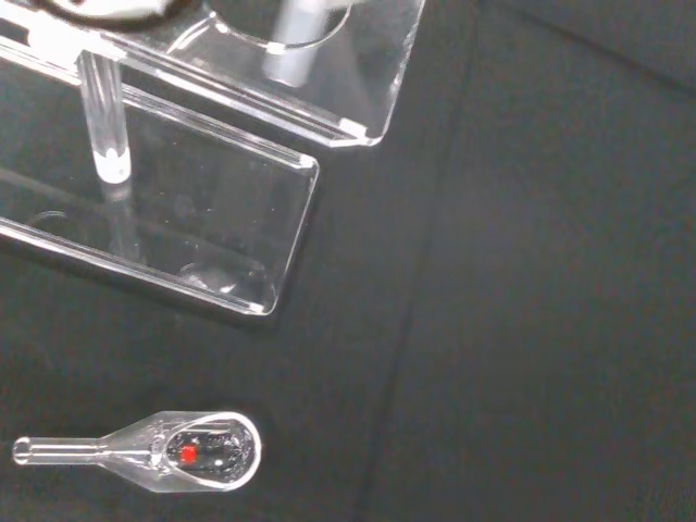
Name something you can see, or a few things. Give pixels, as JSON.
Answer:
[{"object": "glass scoop", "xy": [164, 451]}]

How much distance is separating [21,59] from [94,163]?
6.9 cm

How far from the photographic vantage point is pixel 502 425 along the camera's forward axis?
1.220 ft

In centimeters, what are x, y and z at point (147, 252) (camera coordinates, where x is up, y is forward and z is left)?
(0.5, 34.3, 10.5)

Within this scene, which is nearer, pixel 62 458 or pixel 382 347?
pixel 62 458

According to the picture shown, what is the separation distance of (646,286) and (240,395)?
265 mm

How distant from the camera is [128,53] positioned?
17.7 centimetres

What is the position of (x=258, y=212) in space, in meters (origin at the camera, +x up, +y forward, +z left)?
(0.027, 0.366, 0.051)

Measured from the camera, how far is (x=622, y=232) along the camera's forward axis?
1.420 feet

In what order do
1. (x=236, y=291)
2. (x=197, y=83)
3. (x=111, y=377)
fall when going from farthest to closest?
1. (x=236, y=291)
2. (x=111, y=377)
3. (x=197, y=83)

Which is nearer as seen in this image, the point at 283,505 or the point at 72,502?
the point at 72,502

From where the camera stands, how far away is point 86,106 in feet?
0.91

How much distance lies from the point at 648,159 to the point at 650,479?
209 mm

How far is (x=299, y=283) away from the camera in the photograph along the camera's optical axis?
14.25 inches

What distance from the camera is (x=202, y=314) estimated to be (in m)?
0.34

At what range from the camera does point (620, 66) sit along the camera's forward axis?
473 millimetres

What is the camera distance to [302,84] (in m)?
0.18

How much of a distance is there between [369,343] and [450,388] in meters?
0.05
